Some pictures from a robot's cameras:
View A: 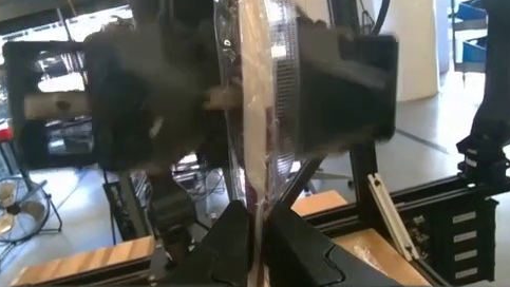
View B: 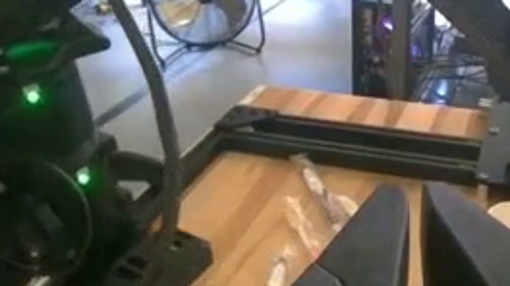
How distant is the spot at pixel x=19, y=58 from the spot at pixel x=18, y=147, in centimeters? 4.8 centimetres
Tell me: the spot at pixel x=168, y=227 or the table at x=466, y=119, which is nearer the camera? The spot at pixel x=168, y=227
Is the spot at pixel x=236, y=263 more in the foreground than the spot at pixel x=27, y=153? Nope
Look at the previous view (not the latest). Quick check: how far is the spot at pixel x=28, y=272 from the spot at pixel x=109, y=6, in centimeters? 436.6 centimetres
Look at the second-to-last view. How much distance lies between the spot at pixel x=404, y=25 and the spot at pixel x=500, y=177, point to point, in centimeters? 444.0 centimetres
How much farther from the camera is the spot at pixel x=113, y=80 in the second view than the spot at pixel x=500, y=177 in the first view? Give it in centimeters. 265.8 centimetres
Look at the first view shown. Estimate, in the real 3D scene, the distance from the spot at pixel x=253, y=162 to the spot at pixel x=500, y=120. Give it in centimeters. 72.5 centimetres
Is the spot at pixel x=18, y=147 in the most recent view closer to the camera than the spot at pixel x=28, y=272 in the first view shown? Yep
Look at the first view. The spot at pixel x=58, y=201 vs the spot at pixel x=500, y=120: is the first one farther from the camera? Yep
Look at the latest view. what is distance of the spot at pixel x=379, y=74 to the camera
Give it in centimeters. 264.2 centimetres
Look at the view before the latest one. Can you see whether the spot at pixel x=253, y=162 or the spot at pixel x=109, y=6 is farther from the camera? The spot at pixel x=109, y=6
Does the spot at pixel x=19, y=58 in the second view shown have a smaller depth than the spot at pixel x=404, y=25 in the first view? Yep
